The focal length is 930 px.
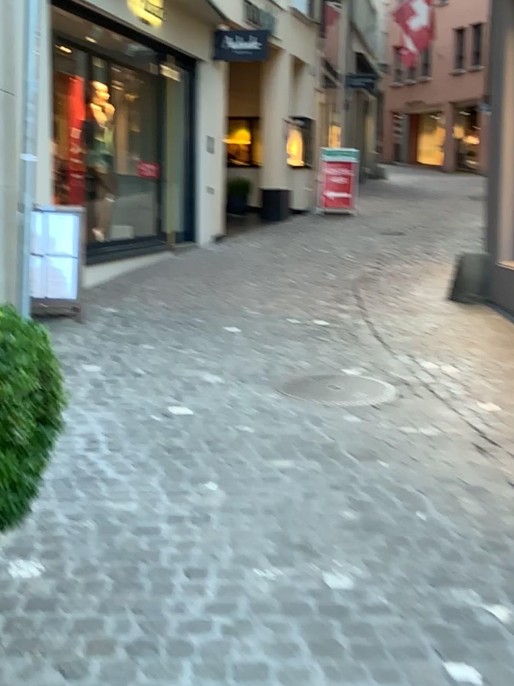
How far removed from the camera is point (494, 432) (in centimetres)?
466

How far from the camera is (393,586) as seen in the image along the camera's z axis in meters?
2.99

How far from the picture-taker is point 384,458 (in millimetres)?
4233

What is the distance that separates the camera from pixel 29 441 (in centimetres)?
161

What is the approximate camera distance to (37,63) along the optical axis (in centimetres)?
435

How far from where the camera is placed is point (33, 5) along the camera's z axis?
13.9 ft

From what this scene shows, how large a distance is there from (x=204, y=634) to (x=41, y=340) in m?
1.31

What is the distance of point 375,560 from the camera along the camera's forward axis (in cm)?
318

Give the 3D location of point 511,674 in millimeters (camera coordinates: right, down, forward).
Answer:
(678, 878, 2510)

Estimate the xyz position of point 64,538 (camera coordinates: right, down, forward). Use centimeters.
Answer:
(-66, 67, 326)

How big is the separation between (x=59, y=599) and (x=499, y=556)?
148 centimetres

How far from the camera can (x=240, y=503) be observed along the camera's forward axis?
3638 millimetres

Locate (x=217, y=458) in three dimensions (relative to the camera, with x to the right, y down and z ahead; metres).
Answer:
(-0.17, 0.51, 4.14)

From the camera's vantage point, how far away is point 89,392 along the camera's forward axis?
5.04 meters
